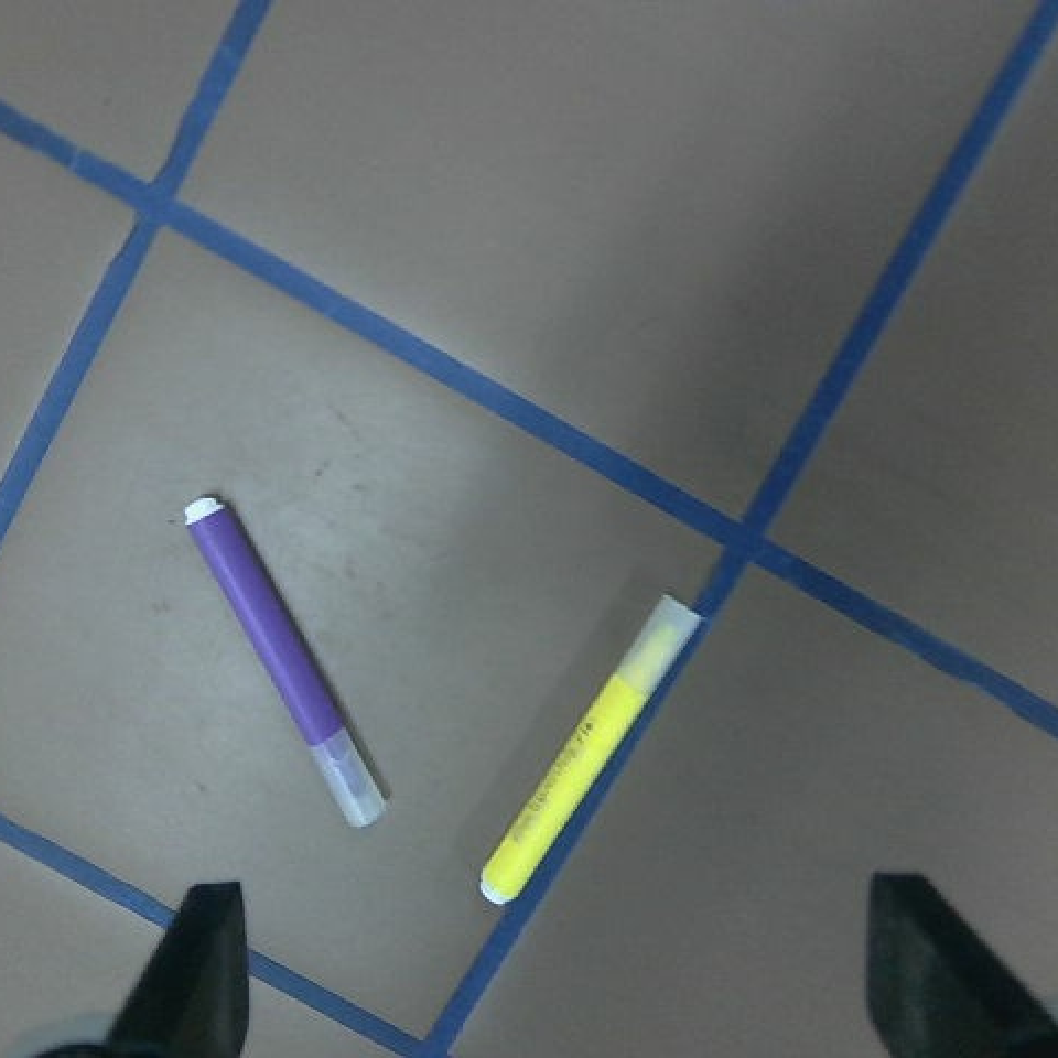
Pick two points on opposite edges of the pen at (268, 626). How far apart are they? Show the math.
Actual size: about 13.5 cm
Edge pixels: (199, 499), (374, 820)
Apparent size = sqrt((374 - 199)^2 + (820 - 499)^2) = 366 px
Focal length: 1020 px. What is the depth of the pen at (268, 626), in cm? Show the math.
Distance = focal length * actual size / apparent size = 1020 * 13.5 / 366 = 37.6 cm
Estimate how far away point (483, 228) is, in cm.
36.0
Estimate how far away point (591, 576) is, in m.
0.377
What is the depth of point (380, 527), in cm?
37.5
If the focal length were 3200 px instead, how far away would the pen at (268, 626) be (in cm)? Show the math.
Distance = focal length * actual size / apparent size = 3200 * 13.5 / 366 = 118.0 cm
